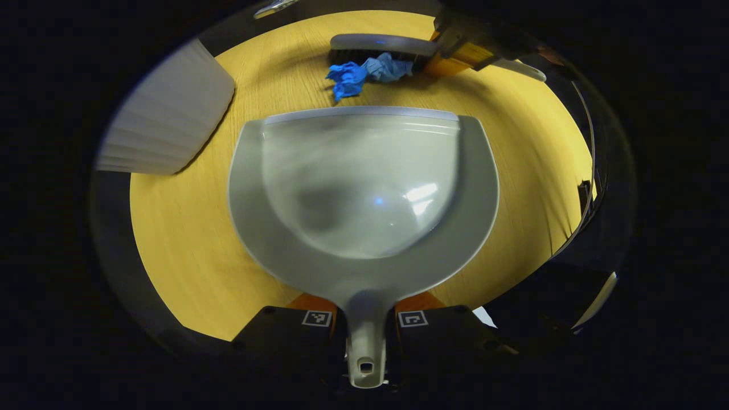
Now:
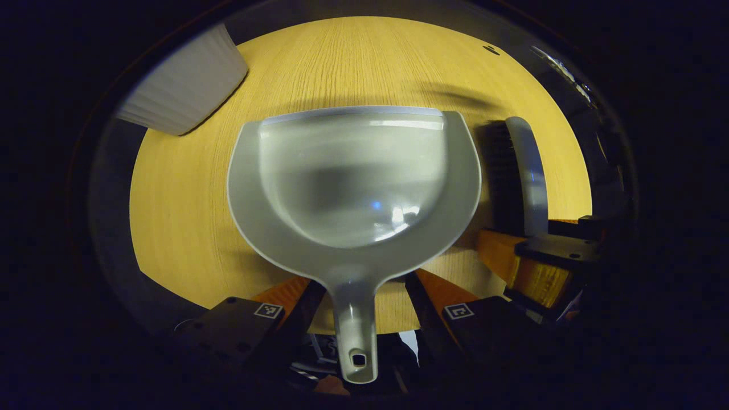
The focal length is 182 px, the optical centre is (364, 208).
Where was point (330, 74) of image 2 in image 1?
hidden
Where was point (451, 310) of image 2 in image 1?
on the gripper
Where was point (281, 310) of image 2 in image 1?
on the gripper
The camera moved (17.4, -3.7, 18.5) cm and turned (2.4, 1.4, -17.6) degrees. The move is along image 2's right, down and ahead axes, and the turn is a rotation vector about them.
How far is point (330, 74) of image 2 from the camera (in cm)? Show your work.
Match in image 1: hidden, so can't triangulate
Estimated depth ≈ 14.8 cm
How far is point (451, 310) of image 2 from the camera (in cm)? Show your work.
Match in image 1: it moves with the camera, so can't triangulate
Estimated depth ≈ 7.1 cm
